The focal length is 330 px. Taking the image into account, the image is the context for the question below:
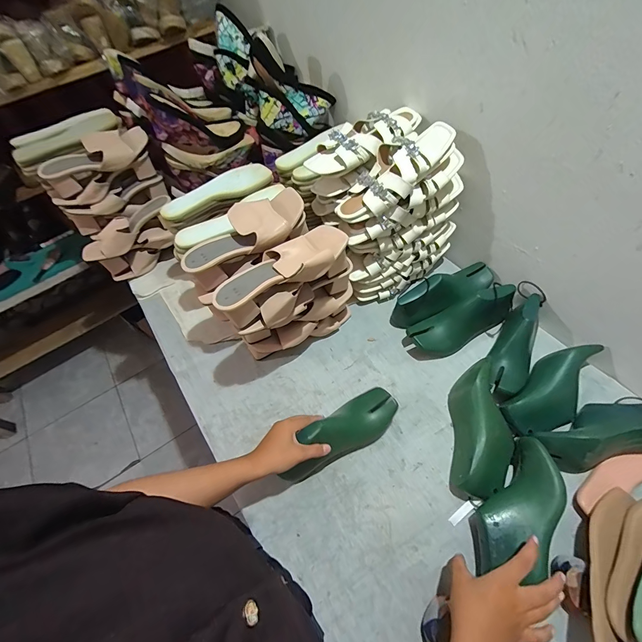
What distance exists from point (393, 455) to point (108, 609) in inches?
18.45

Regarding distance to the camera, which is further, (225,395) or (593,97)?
(225,395)

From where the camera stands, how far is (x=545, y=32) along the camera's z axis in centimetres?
42.6

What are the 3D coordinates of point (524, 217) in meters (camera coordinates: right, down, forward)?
(0.370, -0.188, 0.592)

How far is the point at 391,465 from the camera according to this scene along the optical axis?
0.566 meters

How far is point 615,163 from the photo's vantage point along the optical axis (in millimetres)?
438

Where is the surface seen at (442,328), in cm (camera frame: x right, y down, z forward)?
(24.6, 1.5, 66.0)

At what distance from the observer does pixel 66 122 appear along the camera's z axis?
2.594ft

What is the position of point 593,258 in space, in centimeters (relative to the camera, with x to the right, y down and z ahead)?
(44.4, -10.1, 53.0)

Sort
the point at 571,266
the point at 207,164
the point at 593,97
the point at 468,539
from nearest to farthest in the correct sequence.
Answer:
the point at 593,97
the point at 468,539
the point at 571,266
the point at 207,164

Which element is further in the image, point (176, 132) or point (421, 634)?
point (176, 132)

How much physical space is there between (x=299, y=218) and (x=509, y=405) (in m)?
0.490

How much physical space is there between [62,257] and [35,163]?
418 millimetres

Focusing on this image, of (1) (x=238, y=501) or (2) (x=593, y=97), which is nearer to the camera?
(2) (x=593, y=97)

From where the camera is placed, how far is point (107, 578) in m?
0.197

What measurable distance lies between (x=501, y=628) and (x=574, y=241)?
0.550 meters

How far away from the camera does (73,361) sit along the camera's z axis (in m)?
1.540

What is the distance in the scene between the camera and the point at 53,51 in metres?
0.765

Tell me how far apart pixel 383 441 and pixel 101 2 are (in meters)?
1.159

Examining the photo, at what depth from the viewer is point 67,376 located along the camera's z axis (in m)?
1.520

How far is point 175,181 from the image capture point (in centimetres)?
82.1

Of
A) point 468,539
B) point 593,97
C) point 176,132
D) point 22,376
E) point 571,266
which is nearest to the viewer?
point 593,97

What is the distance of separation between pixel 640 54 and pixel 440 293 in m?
0.405
